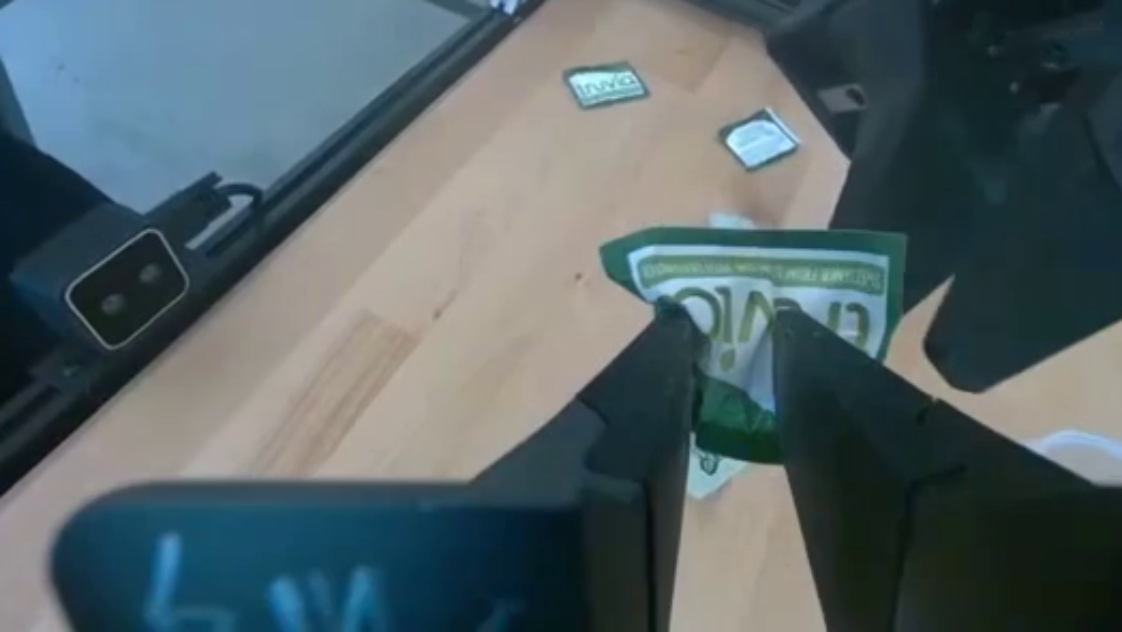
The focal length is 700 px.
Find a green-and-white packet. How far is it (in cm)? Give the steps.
Pixel: (733, 275)
Edge pixels: (748, 459), (754, 230)
Apparent span = √((754 − 748)² + (459 − 230)²) = 229 px
Real span ≈ 3.5 cm
Depth = focal length × real span / apparent span = 700 × 3.5 / 229 = 10.7 cm
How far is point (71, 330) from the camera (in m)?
0.276
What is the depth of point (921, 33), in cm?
14.2
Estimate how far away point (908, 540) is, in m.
0.063
